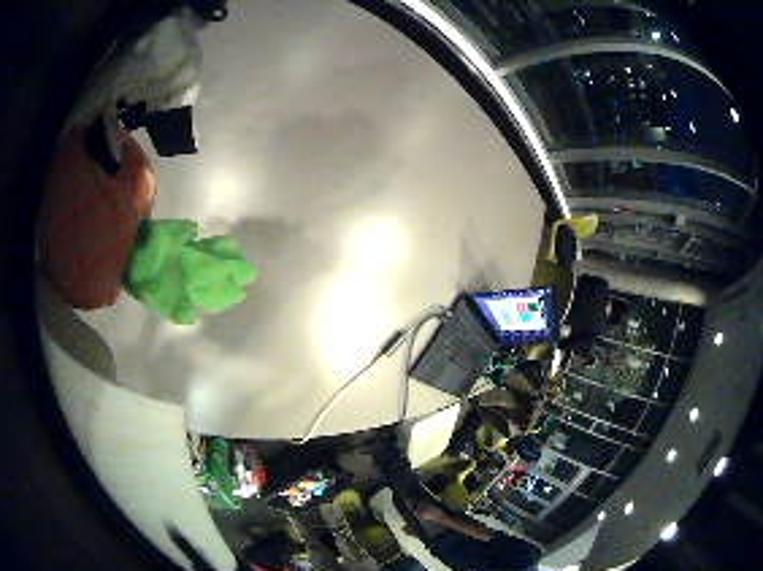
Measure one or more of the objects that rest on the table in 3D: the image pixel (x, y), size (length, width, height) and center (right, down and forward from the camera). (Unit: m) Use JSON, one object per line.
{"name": "white cable", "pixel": [404, 336], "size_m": [0.439, 0.164, 0.016], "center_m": [-0.010, 0.205, 0.426]}

